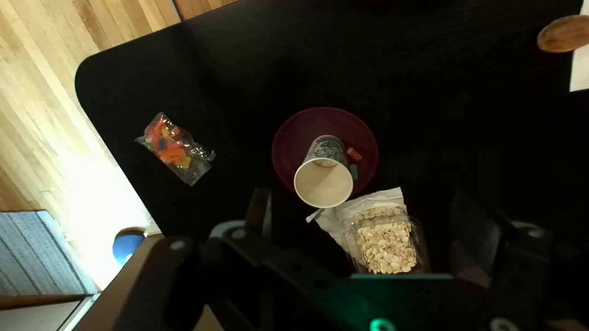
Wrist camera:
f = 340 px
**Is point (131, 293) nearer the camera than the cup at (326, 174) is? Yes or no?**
yes

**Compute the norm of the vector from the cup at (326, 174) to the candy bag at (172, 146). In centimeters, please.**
28.8 centimeters

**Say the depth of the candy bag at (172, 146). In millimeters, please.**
626 millimeters

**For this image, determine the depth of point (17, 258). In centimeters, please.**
219.4 centimeters

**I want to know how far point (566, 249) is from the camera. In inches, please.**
4.6 inches

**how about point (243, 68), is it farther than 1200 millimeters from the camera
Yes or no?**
no

